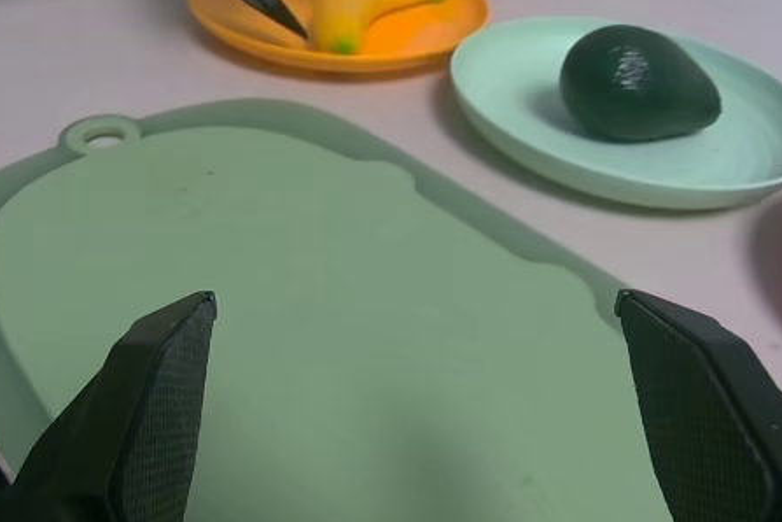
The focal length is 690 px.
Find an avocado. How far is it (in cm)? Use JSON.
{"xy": [632, 86], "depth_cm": 31.5}
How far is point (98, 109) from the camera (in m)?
0.351
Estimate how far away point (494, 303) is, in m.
0.260
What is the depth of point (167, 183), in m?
0.304
